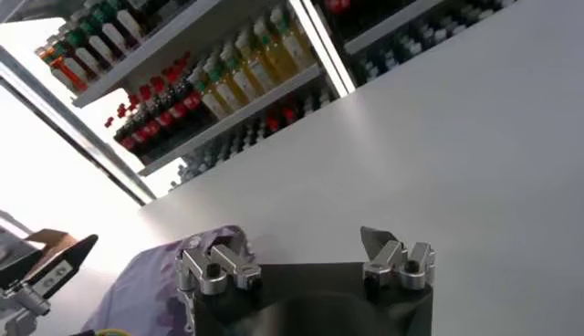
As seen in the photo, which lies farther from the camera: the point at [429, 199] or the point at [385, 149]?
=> The point at [385, 149] is further away.
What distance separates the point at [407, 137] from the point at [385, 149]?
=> Roughly 1.1 inches.
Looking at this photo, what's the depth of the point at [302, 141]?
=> The camera is 19.8 inches from the point at [302, 141].
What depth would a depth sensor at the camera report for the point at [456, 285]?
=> The depth is 8.4 inches.
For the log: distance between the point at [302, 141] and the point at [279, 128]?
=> 26.4 inches or so.
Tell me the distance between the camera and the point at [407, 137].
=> 14.2 inches, roughly.
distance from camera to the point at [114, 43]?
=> That's 42.0 inches.
